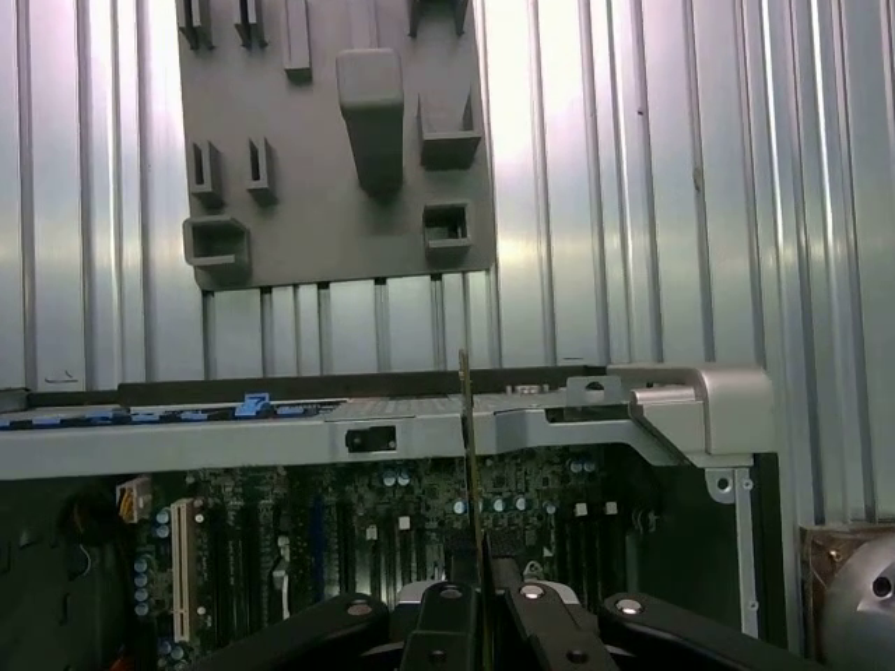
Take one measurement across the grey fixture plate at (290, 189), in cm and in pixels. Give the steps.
Actual size: about 19.2 cm
Edges: (187, 145), (483, 138)
Apparent size = sqrt((483 - 187)^2 + (145 - 138)^2) = 296 px
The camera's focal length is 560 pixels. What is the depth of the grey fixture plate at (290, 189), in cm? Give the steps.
Depth = focal length * actual size / apparent size = 560 * 19.2 / 296 = 36.3 cm
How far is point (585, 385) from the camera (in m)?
0.240
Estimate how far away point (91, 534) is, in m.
0.296
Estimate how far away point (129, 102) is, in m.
0.385
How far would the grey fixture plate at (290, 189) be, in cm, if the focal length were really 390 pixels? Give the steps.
Depth = focal length * actual size / apparent size = 390 * 19.2 / 296 = 25.3 cm
